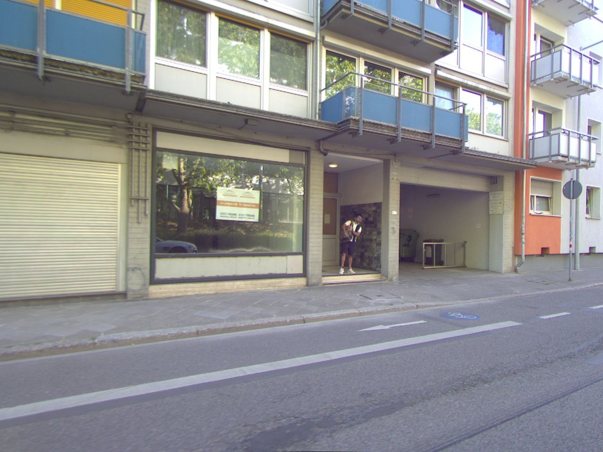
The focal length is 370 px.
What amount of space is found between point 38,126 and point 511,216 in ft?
45.5

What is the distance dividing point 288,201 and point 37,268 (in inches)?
218

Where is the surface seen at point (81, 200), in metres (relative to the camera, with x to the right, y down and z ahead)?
(-4.11, -0.46, 7.20)

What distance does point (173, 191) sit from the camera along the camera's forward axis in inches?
717

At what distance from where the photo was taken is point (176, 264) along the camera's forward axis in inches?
313

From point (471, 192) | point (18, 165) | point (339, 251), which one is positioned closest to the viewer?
point (18, 165)

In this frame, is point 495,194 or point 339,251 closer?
point 339,251

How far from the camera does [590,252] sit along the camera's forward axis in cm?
1582

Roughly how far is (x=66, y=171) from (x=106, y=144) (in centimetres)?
84

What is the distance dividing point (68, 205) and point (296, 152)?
4910 millimetres

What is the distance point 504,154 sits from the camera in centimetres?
1144

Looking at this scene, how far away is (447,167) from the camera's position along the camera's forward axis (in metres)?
11.8

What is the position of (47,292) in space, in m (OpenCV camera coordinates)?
(-4.57, 1.15, 6.93)

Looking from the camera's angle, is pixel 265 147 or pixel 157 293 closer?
pixel 157 293

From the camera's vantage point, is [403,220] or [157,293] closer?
[157,293]

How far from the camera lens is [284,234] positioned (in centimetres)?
1016

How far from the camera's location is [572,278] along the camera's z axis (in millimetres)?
11428

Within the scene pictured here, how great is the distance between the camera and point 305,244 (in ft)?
30.4

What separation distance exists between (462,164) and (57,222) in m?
11.1

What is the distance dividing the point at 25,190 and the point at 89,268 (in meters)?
1.67

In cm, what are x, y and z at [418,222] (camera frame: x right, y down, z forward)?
(533, -13, 1663)

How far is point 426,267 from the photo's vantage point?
13037 mm

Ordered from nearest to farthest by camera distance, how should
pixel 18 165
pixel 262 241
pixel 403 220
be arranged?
pixel 18 165
pixel 262 241
pixel 403 220
